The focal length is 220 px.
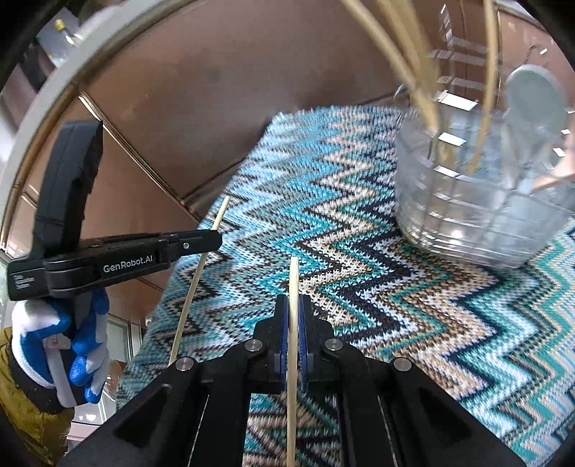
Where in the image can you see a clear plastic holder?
(478,201)

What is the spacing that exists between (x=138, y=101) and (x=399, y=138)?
1.171 feet

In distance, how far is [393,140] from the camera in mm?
231

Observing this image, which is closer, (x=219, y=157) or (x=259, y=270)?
(x=259, y=270)

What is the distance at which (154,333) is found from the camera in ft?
0.691

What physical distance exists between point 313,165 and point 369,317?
183mm

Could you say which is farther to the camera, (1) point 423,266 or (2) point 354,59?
(2) point 354,59

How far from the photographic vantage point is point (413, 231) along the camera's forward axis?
154 mm

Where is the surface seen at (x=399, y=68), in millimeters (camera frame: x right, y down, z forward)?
(54, -89, 75)

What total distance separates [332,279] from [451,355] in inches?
4.55

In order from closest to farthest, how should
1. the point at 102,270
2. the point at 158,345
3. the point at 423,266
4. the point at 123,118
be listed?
the point at 102,270, the point at 423,266, the point at 158,345, the point at 123,118

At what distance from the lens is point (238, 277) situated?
213 mm

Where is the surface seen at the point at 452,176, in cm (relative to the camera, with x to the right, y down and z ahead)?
(8.1, -3.5, 8.7)

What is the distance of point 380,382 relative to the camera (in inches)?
2.46

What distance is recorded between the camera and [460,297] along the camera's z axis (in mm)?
131

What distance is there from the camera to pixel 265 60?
10.19 inches

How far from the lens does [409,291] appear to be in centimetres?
15.1

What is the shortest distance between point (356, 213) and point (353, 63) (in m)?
0.331
